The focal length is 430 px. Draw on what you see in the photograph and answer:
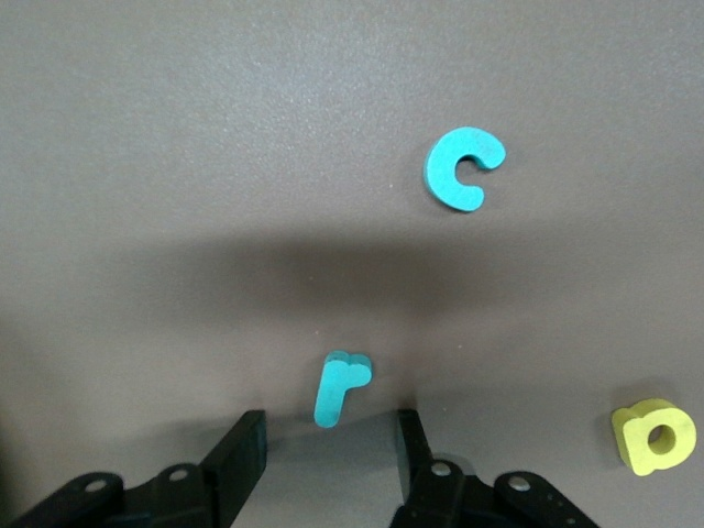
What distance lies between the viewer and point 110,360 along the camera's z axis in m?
0.14

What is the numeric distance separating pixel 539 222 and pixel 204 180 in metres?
0.11

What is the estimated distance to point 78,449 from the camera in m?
0.15

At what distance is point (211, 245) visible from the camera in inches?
5.45

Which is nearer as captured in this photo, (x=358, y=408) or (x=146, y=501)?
(x=146, y=501)

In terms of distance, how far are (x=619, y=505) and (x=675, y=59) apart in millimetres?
159

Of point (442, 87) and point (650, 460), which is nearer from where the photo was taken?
point (442, 87)

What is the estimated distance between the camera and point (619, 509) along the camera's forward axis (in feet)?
0.54

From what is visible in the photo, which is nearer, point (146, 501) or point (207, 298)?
point (146, 501)

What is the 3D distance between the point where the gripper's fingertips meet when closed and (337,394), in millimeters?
31

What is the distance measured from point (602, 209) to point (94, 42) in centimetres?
16.8

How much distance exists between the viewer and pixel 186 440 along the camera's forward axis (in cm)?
15.1

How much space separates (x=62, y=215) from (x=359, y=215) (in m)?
0.10

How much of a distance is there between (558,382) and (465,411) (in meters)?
0.04

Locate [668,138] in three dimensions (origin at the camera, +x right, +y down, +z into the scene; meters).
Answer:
(0.101, -0.042, 0.137)

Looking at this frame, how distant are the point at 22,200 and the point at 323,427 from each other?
0.12 m

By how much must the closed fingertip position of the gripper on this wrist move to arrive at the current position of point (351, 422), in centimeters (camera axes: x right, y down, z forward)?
(0.9, -0.7, -1.2)

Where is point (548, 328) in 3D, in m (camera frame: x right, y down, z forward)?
(0.067, 0.021, 0.148)

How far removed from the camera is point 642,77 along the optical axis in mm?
133

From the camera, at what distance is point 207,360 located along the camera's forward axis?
14.6cm

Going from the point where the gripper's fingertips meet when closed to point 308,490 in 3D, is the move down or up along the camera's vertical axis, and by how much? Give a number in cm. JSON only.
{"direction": "down", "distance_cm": 1.9}

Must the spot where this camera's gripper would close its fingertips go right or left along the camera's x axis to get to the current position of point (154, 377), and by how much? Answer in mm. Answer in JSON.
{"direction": "left", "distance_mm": 59}

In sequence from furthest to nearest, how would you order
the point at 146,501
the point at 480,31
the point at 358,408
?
the point at 358,408 → the point at 480,31 → the point at 146,501

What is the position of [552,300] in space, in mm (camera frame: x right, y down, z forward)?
(68, 11, 146)

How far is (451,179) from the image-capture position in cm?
13.0

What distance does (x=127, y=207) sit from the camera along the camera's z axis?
0.14m

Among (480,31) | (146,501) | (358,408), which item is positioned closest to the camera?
(146,501)
